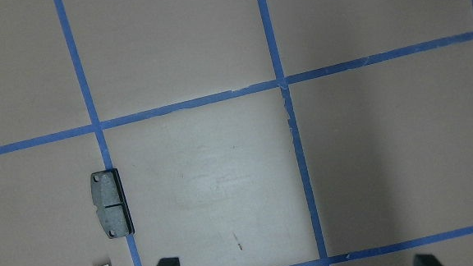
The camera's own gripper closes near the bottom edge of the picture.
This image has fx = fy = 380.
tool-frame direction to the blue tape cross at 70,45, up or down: Up
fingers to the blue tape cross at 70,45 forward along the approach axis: 0.321m
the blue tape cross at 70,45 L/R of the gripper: Left
